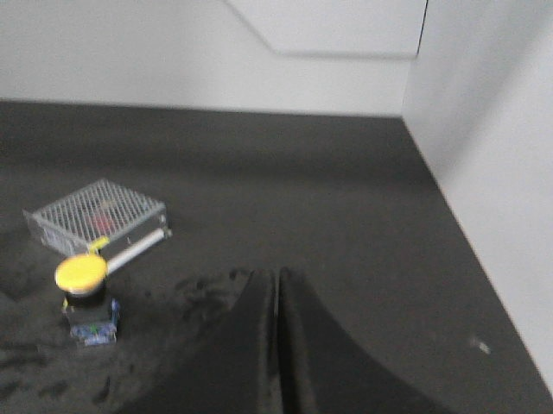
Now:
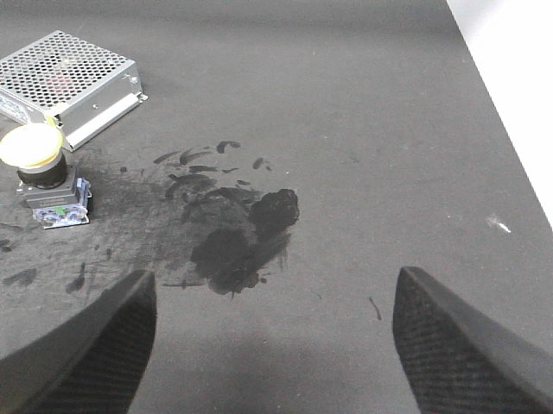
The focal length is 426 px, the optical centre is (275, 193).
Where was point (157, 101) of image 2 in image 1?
[180, 236]
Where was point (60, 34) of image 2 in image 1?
[104, 181]
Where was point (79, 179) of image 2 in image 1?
[113, 302]
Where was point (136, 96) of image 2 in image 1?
[163, 232]
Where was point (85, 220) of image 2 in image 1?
[114, 338]
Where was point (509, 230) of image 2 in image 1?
[489, 352]
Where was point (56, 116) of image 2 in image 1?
[97, 248]
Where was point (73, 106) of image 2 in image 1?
[111, 240]
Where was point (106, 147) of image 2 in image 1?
[135, 275]
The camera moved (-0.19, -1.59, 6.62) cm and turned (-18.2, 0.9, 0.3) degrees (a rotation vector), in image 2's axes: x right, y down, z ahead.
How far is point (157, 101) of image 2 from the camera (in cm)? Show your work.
Match in image 1: (180, 236)
Lens distortion: small
Without the rotation = (180, 236) rotated by (18.2, -0.9, -0.3) degrees = (171, 99)
Disparity in x = 171 - 157 = 14 px
Pixels from centre = 171 - 275 = -104 px
Depth = (focal length * move right - pixels from centre * move ahead) / disparity = (426 * (-0.19) - (-104) * 6.62) / 14 = (-80.94 - (-688.48)) / 14 = 607.54 / 14 = 43.4 cm
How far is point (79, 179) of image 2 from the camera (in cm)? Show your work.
Match in image 1: (113, 302)
Lens distortion: small
Without the rotation = (113, 302) rotated by (18.2, -0.9, -0.3) degrees = (110, 165)
Disparity in x = 110 - 79 = 31 px
Pixels from centre = 110 - 275 = -165 px
Depth = (focal length * move right - pixels from centre * move ahead) / disparity = (426 * (-0.19) - (-165) * 6.62) / 31 = (-80.94 - (-1092.3)) / 31 = 1011.36 / 31 = 32.6 cm
